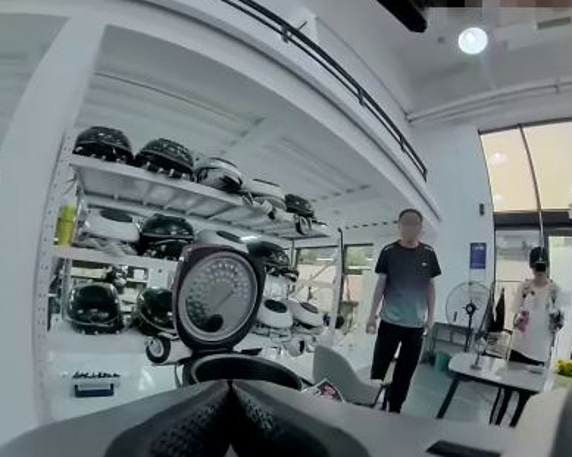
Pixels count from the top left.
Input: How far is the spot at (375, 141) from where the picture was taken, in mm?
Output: around 2376 mm
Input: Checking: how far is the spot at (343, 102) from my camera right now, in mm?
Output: around 1883 mm
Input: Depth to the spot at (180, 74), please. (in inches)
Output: around 49.1 in
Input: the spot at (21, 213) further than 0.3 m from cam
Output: yes
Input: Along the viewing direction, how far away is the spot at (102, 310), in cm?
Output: around 81.4 cm
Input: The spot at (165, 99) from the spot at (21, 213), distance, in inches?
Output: around 64.7 in
